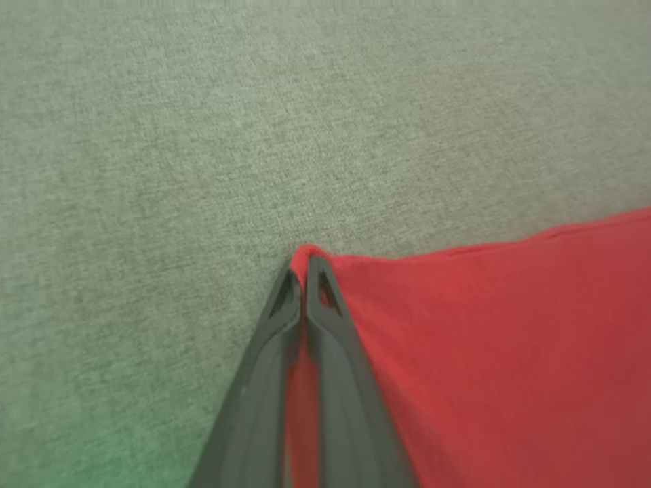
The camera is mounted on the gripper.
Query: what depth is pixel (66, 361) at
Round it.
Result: 7 cm
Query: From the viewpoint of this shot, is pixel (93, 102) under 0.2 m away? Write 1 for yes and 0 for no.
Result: 1
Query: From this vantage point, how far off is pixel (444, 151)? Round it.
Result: 12 cm
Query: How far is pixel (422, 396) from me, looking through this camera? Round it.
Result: 9 cm
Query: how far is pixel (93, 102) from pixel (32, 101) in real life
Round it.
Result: 2 cm
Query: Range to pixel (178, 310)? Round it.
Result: 8 cm
